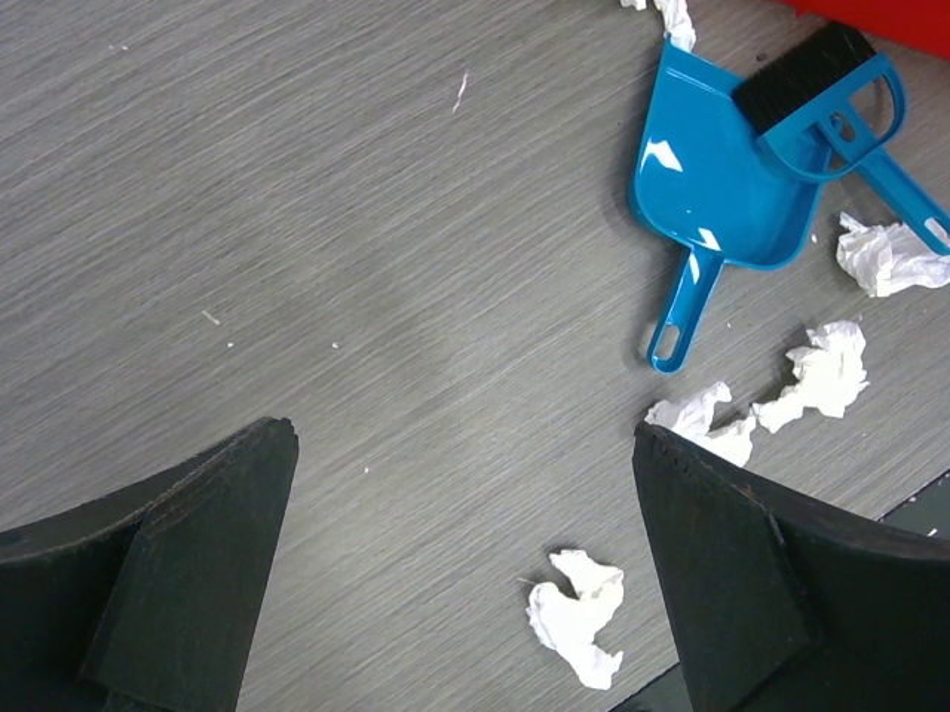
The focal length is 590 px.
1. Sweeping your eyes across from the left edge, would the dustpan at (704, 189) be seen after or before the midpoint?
after
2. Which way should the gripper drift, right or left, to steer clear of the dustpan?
left
